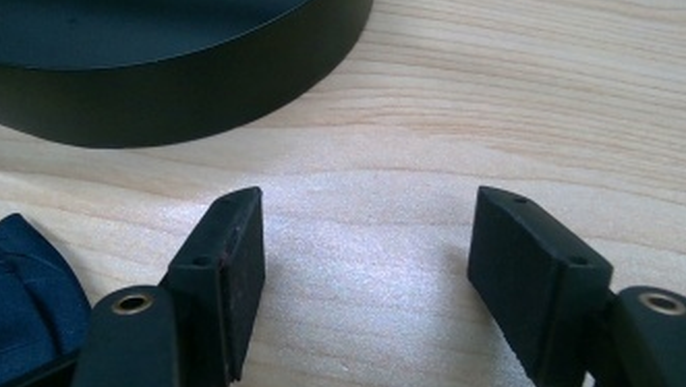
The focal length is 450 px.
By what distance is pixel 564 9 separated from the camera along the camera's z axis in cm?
16.2

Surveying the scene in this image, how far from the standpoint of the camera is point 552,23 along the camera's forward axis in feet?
0.517

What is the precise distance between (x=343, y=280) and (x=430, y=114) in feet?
0.191

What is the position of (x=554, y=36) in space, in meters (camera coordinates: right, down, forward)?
(0.071, -0.053, 0.155)

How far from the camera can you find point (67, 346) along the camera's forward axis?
98 mm

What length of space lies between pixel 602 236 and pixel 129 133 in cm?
12.7

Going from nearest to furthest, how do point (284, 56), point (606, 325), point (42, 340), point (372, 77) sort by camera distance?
point (606, 325) → point (42, 340) → point (284, 56) → point (372, 77)

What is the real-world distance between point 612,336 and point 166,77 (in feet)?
0.335

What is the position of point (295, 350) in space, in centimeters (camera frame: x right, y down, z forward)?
(-1.1, 3.6, 10.0)

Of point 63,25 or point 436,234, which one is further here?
point 63,25

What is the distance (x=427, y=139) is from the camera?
0.131m

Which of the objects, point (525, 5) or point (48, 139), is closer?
point (48, 139)

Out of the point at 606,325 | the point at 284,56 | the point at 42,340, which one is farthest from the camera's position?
the point at 284,56

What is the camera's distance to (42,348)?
0.317ft

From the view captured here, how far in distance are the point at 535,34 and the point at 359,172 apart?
3.28 inches

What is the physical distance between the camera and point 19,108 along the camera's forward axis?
11.5cm

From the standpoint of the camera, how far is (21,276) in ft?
0.345

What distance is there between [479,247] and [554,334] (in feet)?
0.085

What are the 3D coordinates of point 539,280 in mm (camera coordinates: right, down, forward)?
(31, 14, 71)

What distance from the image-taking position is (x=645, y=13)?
0.529ft

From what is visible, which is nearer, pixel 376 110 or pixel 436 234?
pixel 436 234

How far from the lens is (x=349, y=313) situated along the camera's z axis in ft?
0.344

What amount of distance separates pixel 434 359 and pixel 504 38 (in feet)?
0.358
